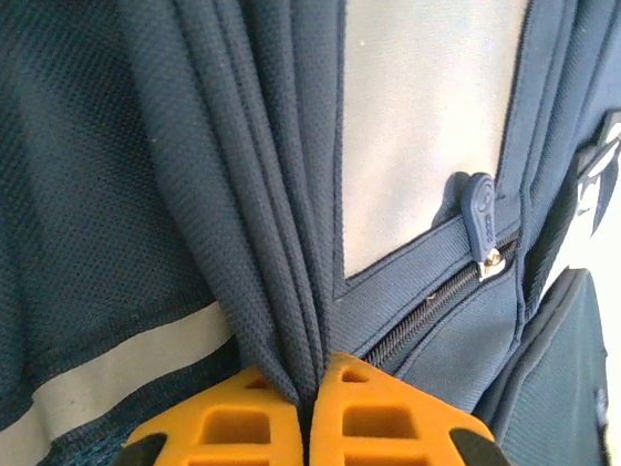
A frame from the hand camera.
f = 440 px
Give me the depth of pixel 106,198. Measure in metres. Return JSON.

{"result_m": 0.077}

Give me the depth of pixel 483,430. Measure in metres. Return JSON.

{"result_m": 0.064}

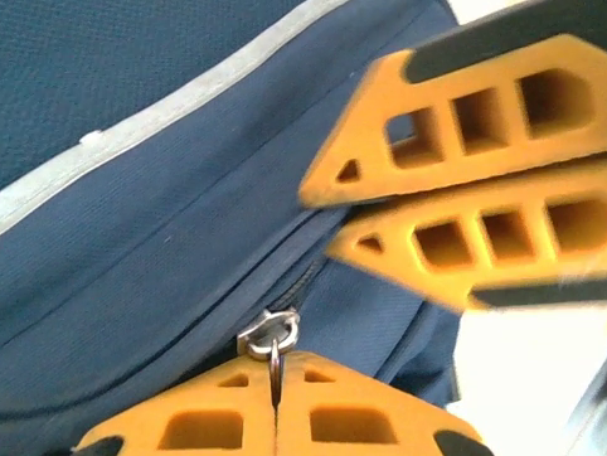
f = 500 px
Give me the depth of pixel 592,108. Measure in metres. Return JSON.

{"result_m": 0.069}

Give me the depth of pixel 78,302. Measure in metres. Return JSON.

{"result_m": 0.097}

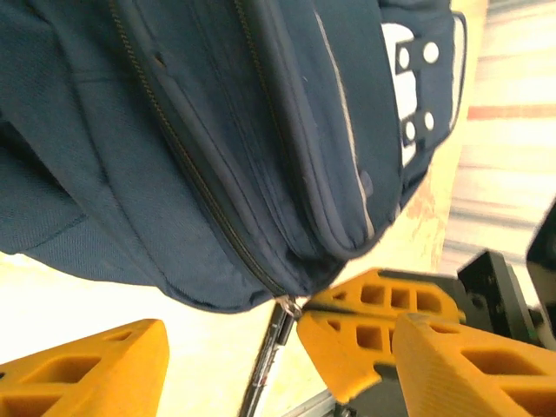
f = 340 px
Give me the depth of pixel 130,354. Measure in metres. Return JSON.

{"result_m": 0.072}

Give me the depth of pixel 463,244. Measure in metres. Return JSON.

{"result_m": 0.731}

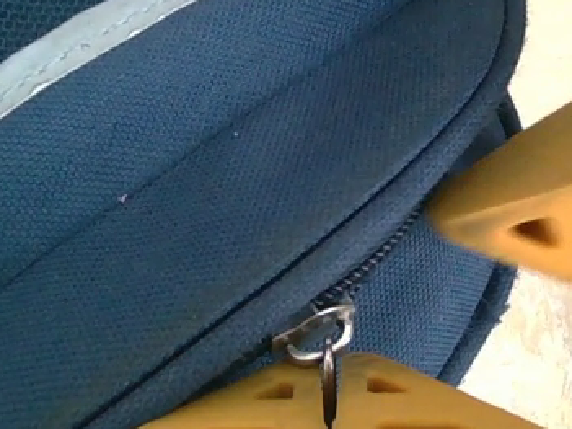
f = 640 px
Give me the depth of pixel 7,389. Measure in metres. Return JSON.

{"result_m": 0.087}

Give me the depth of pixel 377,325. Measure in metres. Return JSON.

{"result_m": 0.104}

